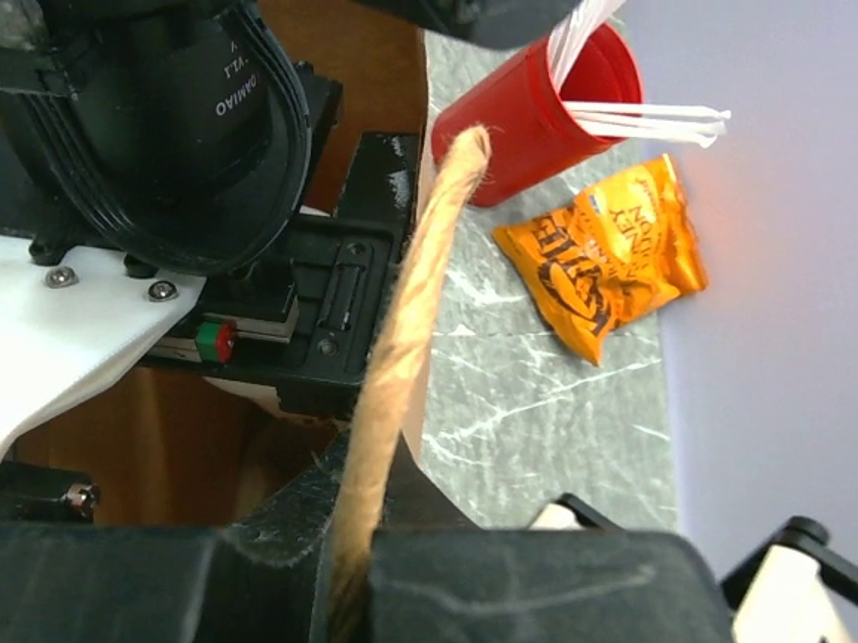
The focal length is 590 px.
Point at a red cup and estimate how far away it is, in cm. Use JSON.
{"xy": [539, 140], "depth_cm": 45.9}
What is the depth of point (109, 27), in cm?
9.4
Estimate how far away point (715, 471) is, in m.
0.650
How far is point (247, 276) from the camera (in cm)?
12.0
